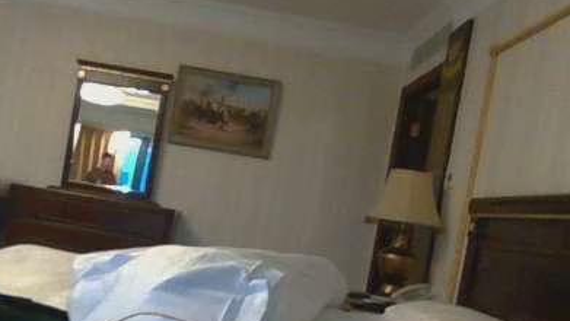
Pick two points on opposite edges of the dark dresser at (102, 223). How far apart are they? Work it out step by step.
Physical size ≈ 111.7 cm
Edges: (8, 214), (171, 230)
Size in the image = √((171 - 8)² + (230 - 214)²) = 164 px
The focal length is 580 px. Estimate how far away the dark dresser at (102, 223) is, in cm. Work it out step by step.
Distance from the camera = focal length · physical size / size in the image = 580 · 111.7 / 164 = 395.0 cm
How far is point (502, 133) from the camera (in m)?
2.693
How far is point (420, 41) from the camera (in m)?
4.183
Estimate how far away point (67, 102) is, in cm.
440.0
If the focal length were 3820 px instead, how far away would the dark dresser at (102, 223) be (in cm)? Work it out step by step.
Distance from the camera = focal length · physical size / size in the image = 3820 · 111.7 / 164 = 2601.8 cm
